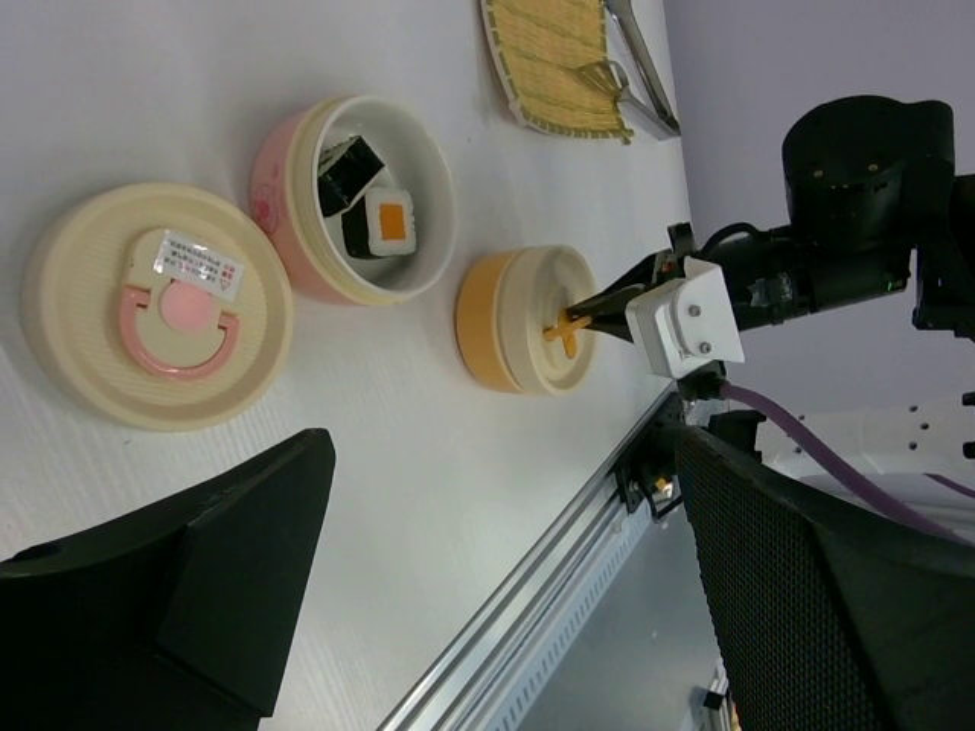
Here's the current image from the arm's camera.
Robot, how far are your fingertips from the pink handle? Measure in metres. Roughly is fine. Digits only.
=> 0.20
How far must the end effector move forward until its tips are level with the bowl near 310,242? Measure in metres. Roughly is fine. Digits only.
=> 0.16
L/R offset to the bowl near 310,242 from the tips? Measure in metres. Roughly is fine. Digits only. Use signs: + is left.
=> 0.10
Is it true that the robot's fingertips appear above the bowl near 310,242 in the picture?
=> no
